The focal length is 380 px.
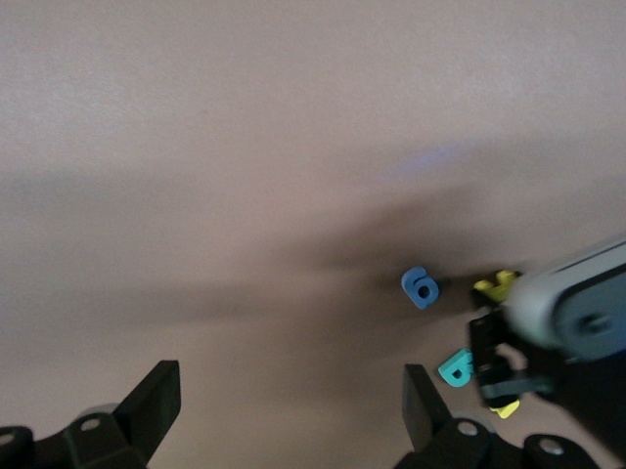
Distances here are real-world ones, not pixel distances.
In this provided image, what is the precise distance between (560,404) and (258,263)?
21.3 cm

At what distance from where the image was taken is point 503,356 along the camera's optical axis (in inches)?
9.62

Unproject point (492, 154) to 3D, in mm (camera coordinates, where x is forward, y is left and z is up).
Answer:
(289, -135, 64)

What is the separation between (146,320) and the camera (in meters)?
0.30

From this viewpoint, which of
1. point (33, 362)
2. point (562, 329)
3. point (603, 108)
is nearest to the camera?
point (562, 329)

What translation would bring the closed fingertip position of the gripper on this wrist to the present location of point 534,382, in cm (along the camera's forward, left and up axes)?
(5.4, -13.7, -2.1)

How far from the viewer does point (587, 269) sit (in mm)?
178

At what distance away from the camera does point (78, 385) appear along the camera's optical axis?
317 mm

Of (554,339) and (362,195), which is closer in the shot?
(554,339)

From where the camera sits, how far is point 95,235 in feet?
0.93

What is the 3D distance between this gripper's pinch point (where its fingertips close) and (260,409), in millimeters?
199

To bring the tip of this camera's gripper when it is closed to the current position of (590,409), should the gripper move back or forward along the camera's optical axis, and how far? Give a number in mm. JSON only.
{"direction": "forward", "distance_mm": 22}

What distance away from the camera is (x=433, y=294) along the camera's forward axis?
310 millimetres

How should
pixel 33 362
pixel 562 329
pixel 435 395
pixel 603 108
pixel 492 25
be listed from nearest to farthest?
1. pixel 435 395
2. pixel 562 329
3. pixel 492 25
4. pixel 603 108
5. pixel 33 362

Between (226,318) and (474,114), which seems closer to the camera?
(474,114)

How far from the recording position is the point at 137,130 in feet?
0.86

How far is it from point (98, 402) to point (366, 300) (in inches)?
9.67

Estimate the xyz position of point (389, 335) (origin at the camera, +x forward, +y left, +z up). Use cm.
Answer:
(32.6, -6.3, -8.4)

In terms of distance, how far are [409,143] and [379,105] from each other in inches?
1.42

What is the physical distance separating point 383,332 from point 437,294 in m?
0.06

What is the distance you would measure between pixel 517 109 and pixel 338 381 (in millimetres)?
264

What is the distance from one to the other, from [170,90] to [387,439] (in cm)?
35.1

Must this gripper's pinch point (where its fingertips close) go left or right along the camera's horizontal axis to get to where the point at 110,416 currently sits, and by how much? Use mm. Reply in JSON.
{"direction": "left", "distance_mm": 49}

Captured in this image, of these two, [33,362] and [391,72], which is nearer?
[391,72]

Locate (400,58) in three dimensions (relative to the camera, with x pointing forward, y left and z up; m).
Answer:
(0.264, -0.059, 0.127)

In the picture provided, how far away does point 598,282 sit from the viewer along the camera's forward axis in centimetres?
17.1

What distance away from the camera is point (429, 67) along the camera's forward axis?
0.878 ft
